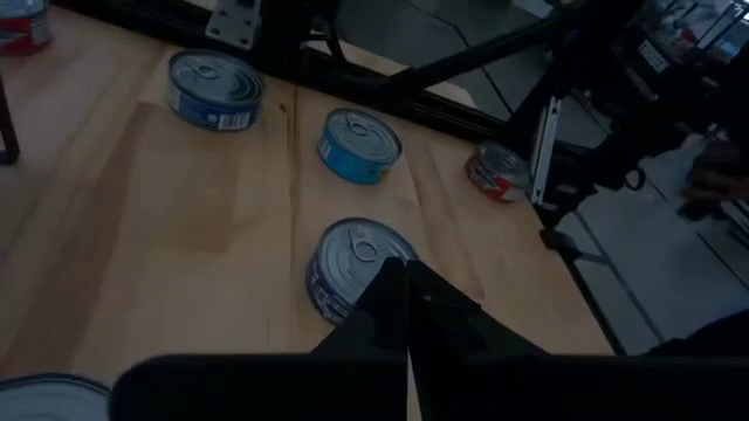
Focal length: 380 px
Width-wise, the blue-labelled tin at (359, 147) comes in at 0.077 meters.
